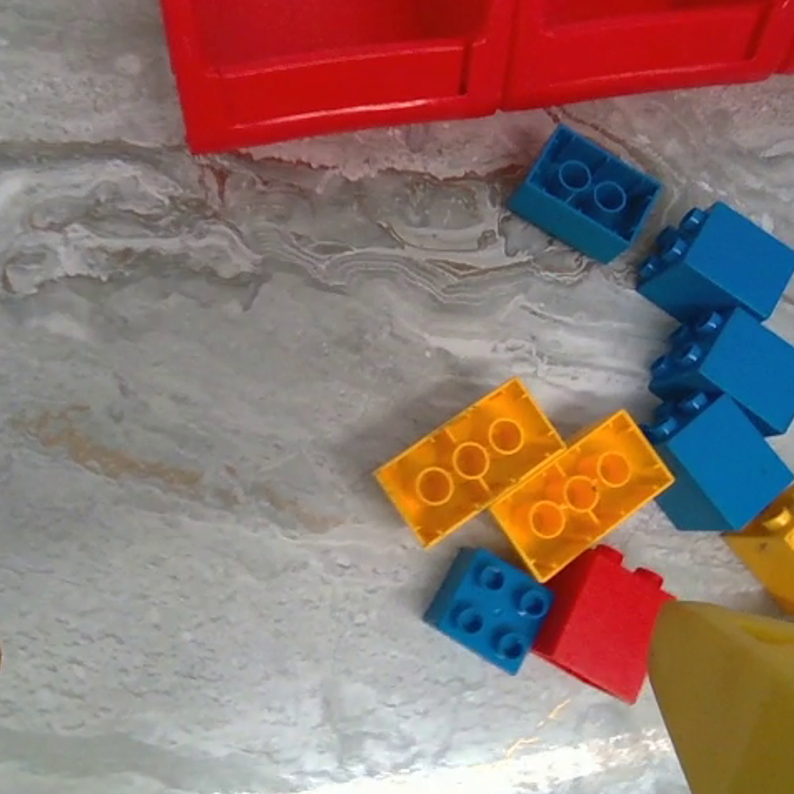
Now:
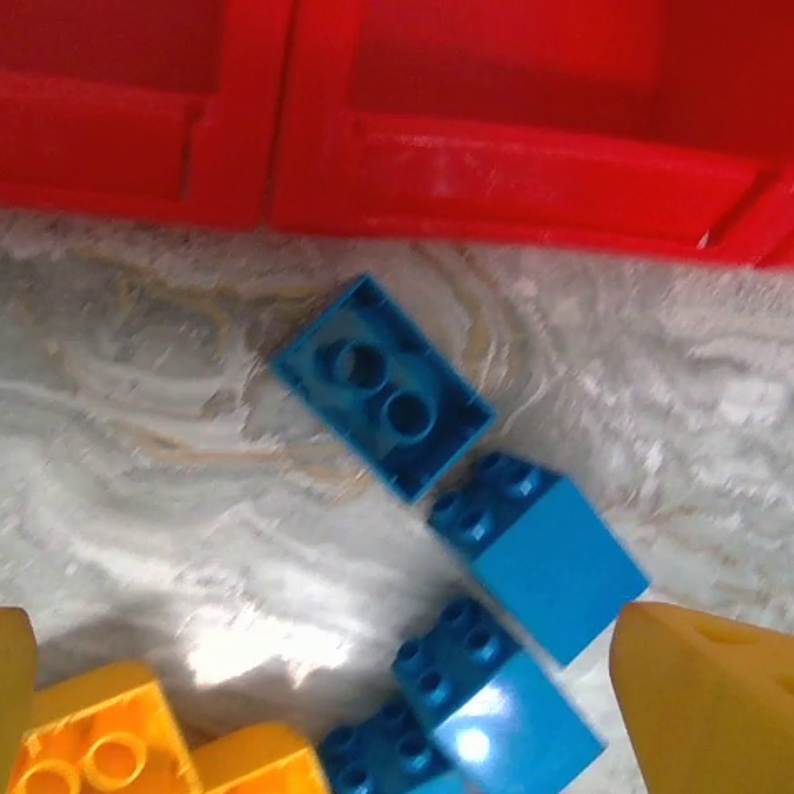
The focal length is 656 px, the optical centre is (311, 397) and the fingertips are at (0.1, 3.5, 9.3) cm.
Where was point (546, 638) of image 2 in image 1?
[747, 299]
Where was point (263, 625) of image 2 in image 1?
[555, 371]
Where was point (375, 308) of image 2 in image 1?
[570, 143]
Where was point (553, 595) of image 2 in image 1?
[741, 270]
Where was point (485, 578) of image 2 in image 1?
[692, 268]
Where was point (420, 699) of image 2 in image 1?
[682, 366]
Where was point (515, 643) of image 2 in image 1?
[729, 308]
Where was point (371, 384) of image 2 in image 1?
[583, 184]
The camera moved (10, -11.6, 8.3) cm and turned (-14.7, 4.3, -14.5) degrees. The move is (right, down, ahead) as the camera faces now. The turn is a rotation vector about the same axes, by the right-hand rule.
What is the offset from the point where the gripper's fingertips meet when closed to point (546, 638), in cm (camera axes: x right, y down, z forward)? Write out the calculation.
Same point in image 1: (747, 299)
Lens distortion: small
Without the rotation = (747, 299) rotated by (14.7, -4.3, 14.5) degrees = (731, 238)
Disparity in y = 238 - 638 = -400 px
Pixels from centre = 238 - 397 = -159 px
Depth = (focal length * move down - pixels from centre * move ahead) / disparity = (656 * (-11.6) - (-159) * 8.3) / (-400) = (-7609.6 - (-1319.7)) / (-400) = -6289.9 / (-400) = 15.7 cm
Right of the camera = (x - centre x) * depth / focal length = (546 - 311) * 15.7 / 656 = 5.6 cm
Down from the camera = (y - centre y) * depth / focal length = (638 - 397) * 15.7 / 656 = 5.8 cm
From the fingertips = (right, down, depth) - fingertips = (5.6, 5.8, 15.7) - (0.1, 3.5, 9.3) = (5.5, 2.3, 6.4) cm
Is that point where the fingertips would close? no
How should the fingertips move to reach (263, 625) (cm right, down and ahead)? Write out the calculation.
Same point in image 1: (555, 371)
Lens distortion: small
Without the rotation = (555, 371) rotated by (14.7, -4.3, 14.5) degrees = (527, 259)
Disparity in y = 259 - 625 = -366 px
Pixels from centre = 259 - 397 = -138 px
Depth = (focal length * move down - pixels from centre * move ahead) / disparity = (656 * (-11.6) - (-138) * 8.3) / (-366) = (-7609.6 - (-1145.4)) / (-366) = -6464.2 / (-366) = 17.7 cm
Right of the camera = (x - centre x) * depth / focal length = (263 - 311) * 17.7 / 656 = -1.3 cm
Down from the camera = (y - centre y) * depth / focal length = (625 - 397) * 17.7 / 656 = 6.2 cm
From the fingertips = (right, down, depth) - fingertips = (-1.3, 6.2, 17.7) - (0.1, 3.5, 9.3) = (-1.4, 2.7, 8.4) cm
Is that point where the fingertips would close? no
